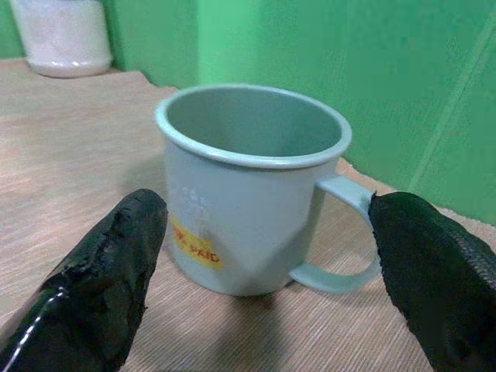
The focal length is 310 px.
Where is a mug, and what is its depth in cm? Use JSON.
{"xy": [240, 205], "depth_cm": 11.7}
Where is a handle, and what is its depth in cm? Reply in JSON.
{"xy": [339, 186], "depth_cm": 11.8}
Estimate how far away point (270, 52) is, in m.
0.275
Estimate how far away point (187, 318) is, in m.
0.136
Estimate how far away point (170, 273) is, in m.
0.155
